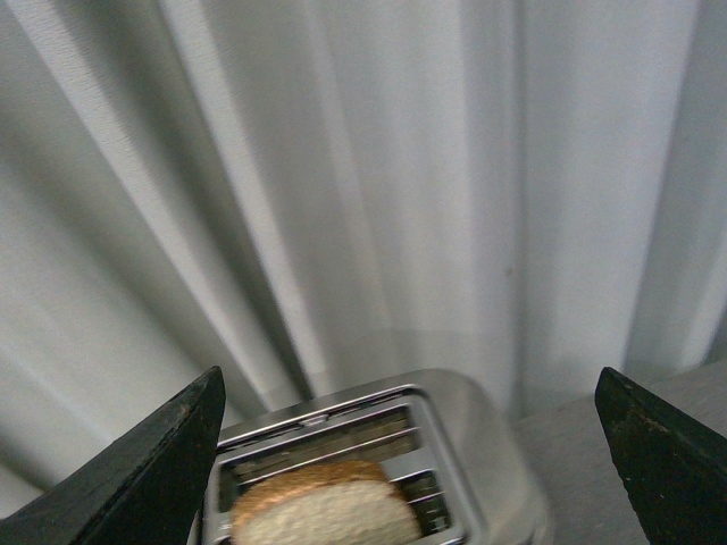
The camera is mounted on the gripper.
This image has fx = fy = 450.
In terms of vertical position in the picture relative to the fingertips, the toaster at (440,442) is further down.
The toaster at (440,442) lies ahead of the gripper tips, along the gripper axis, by 0.126 m.
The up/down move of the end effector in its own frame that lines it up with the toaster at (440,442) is 0.171 m down.
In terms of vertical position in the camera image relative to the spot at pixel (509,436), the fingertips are further up.
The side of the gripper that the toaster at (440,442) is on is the right.
